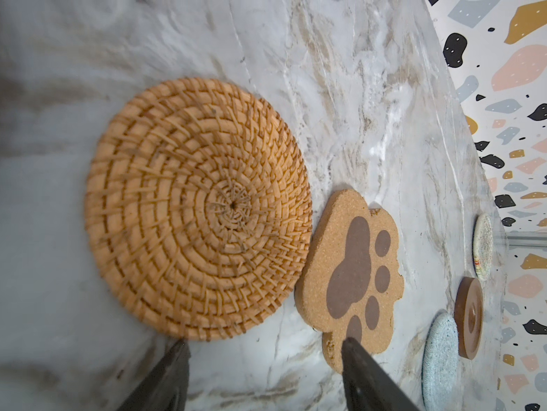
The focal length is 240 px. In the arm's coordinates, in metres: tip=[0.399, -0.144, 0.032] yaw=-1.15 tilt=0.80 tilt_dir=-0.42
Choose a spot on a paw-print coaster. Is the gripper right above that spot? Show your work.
Paw-print coaster: at (348, 290)
Spot straight below the gripper: (236, 340)
Offset right in the picture: about 0.086 m
Offset up in the picture: about 0.009 m
Picture right, in the arm's axes = (cos(yaw), sin(yaw)) = (cos(-1.15), sin(-1.15)) = (0.408, -0.913)
Picture up, in the arm's axes = (-sin(yaw), cos(yaw)) = (0.913, 0.408)
Move = offset right * picture right + offset up * picture up = 0.086 * (0.408, -0.913) + 0.009 * (0.913, 0.408) = (0.043, -0.075) m
Target = tip + move = (0.399, -0.144) + (0.043, -0.075) = (0.442, -0.219) m
Length of the move = sqrt(0.043^2 + (-0.075)^2) = 0.086 m
Lined up (within 0.02 m)? 0.086 >= 0.02, so no
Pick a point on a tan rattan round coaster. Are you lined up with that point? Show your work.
Tan rattan round coaster: at (199, 204)
Spot straight below the gripper: (236, 340)
Offset right in the picture: about -0.020 m
Offset up in the picture: about 0.057 m
Picture right, in the arm's axes = (cos(yaw), sin(yaw)) = (cos(-1.15), sin(-1.15)) = (0.408, -0.913)
Picture up, in the arm's axes = (-sin(yaw), cos(yaw)) = (0.913, 0.408)
Move = offset right * picture right + offset up * picture up = -0.020 * (0.408, -0.913) + 0.057 * (0.913, 0.408) = (0.044, 0.042) m
Target = tip + move = (0.399, -0.144) + (0.044, 0.042) = (0.443, -0.102) m
Length of the move = sqrt(0.044^2 + 0.042^2) = 0.061 m
Lined up (within 0.02 m)? 0.061 >= 0.02, so no
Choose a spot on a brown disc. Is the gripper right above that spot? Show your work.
Brown disc: at (469, 293)
Spot straight below the gripper: (236, 340)
Offset right in the picture: about 0.375 m
Offset up in the picture: about -0.035 m (measured in the arm's xy plane; from this camera angle, the point appears above the landing spot)
Picture right, in the arm's axes = (cos(yaw), sin(yaw)) = (cos(-1.15), sin(-1.15)) = (0.408, -0.913)
Picture up, in the arm's axes = (-sin(yaw), cos(yaw)) = (0.913, 0.408)
Move = offset right * picture right + offset up * picture up = 0.375 * (0.408, -0.913) + (-0.035) * (0.913, 0.408) = (0.121, -0.357) m
Target = tip + move = (0.399, -0.144) + (0.121, -0.357) = (0.520, -0.501) m
Length of the move = sqrt(0.121^2 + (-0.357)^2) = 0.377 m
Lined up (within 0.02 m)? 0.377 >= 0.02, so no
